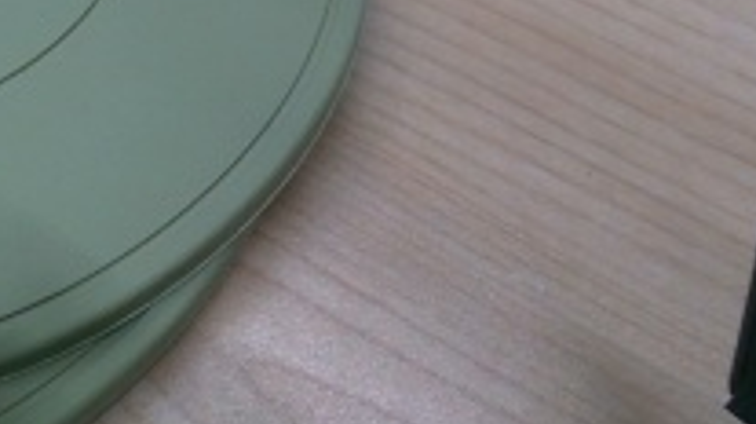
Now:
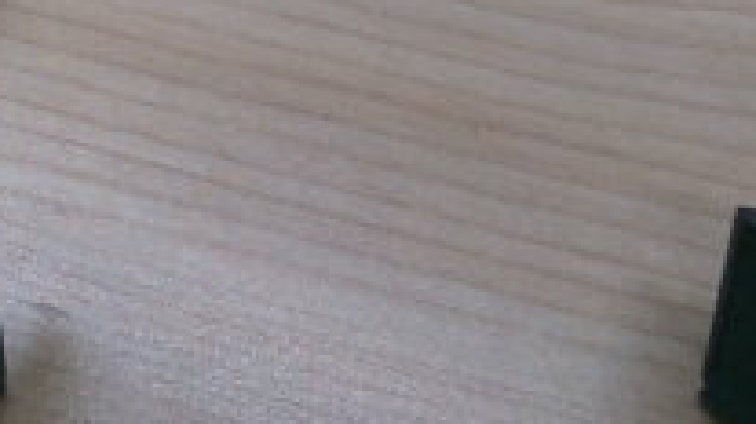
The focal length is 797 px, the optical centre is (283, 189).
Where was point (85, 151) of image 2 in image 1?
[563, 153]
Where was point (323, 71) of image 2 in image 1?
out of view
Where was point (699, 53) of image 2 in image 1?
out of view
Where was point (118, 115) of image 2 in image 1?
[592, 128]
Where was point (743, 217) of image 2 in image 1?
on the gripper
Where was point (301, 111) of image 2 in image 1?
out of view
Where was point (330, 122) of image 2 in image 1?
out of view
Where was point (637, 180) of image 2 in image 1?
out of view
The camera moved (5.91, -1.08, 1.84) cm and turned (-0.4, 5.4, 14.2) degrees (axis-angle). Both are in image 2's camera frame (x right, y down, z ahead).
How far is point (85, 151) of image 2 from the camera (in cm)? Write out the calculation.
In image 1: (563, 153)
Lens distortion: small
Without the rotation = (563, 153) rotated by (0.4, -5.4, -14.2) degrees = (465, 92)
Disparity in x = 465 − 85 = 380 px
Pixels from centre = 465 − 283 = 182 px
Depth = (focal length × move right − pixels from centre × move ahead) ÷ disparity = (797 × 5.91 − 182 × 1.84) ÷ 380 = (4710.27 − 334.88) ÷ 380 = 4375.39 ÷ 380 = 11.5 cm
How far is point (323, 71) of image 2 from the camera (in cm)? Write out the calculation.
In image 1: out of view, so can't triangulate
Depth by eye ≈ 12.0 cm
